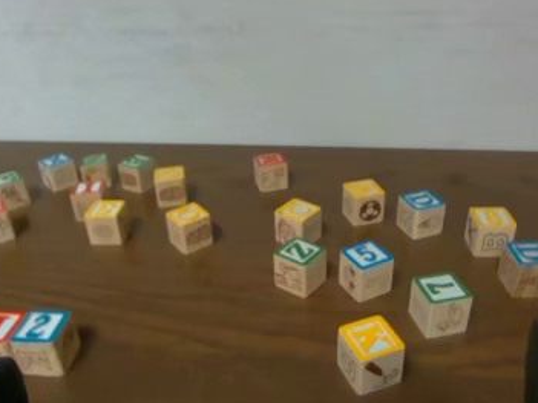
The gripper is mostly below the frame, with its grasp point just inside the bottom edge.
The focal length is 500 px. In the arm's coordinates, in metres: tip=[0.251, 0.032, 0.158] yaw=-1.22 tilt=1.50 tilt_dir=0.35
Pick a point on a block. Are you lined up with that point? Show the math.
Block: pixel (368, 344)
Spot straight below the gripper: below the picture
Gap right in the picture ≈ 0.052 m
Gap up in the picture ≈ 0.156 m
Picture right, in the arm's axes = (cos(yaw), sin(yaw)) = (cos(-1.22), sin(-1.22)) = (0.344, -0.939)
Picture up, in the arm's axes = (-sin(yaw), cos(yaw)) = (0.939, 0.344)
Move = gap right × picture right + gap up × picture up = 0.052 × (0.344, -0.939) + 0.156 × (0.939, 0.344) = (0.164, 0.005) m
Goal = tip + move = (0.251, 0.032) + (0.164, 0.005) = (0.415, 0.037) m
Distance to move = √(0.164² + 0.005²) = 0.164 m
Lined up (within 0.02 m)? 0.164 ≥ 0.02, so no
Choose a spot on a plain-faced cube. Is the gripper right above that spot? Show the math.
Plain-faced cube: pixel (528, 262)
Spot straight below the gripper: below the picture
Gap right in the picture ≈ 0.178 m
Gap up in the picture ≈ 0.228 m
Picture right, in the arm's axes = (cos(yaw), sin(yaw)) = (cos(-1.22), sin(-1.22)) = (0.344, -0.939)
Picture up, in the arm's axes = (-sin(yaw), cos(yaw)) = (0.939, 0.344)
Move = gap right × picture right + gap up × picture up = 0.178 × (0.344, -0.939) + 0.228 × (0.939, 0.344) = (0.275, -0.089) m
Goal = tip + move = (0.251, 0.032) + (0.275, -0.089) = (0.526, -0.057) m
Distance to move = √(0.275² + (-0.089)²) = 0.289 m
Lined up (within 0.02 m)? 0.289 ≥ 0.02, so no
